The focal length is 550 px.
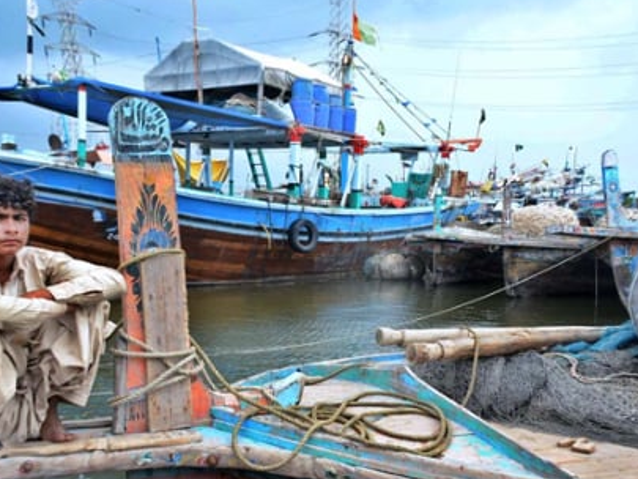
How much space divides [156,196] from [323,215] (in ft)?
39.1

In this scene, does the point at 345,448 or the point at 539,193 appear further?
the point at 539,193

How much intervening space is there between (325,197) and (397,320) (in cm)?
661

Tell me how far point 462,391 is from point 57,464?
2.17 metres

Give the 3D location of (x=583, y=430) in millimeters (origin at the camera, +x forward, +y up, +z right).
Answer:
(2814, -954, 1323)

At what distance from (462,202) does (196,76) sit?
40.8ft

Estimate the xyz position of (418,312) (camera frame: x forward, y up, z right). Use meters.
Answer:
(10.83, -1.42, 1.93)

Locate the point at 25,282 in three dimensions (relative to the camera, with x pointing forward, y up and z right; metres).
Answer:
(2.27, -0.18, -1.21)

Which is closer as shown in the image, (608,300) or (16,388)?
(16,388)

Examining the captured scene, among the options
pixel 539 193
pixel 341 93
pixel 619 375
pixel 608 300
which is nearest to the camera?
pixel 619 375

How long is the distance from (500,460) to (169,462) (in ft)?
4.58

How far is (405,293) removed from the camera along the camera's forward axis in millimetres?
13323

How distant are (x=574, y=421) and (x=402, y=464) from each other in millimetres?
1120

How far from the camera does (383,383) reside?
3407 millimetres

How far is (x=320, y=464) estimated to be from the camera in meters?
2.33

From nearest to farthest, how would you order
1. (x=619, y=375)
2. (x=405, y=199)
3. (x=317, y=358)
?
(x=619, y=375)
(x=317, y=358)
(x=405, y=199)

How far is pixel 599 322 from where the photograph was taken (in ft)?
32.7

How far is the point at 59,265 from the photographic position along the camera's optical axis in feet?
7.64

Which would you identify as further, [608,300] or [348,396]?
[608,300]

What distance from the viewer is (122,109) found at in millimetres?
2575

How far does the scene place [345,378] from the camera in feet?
11.7

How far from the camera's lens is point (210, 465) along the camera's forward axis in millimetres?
2393

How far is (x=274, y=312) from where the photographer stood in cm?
1013
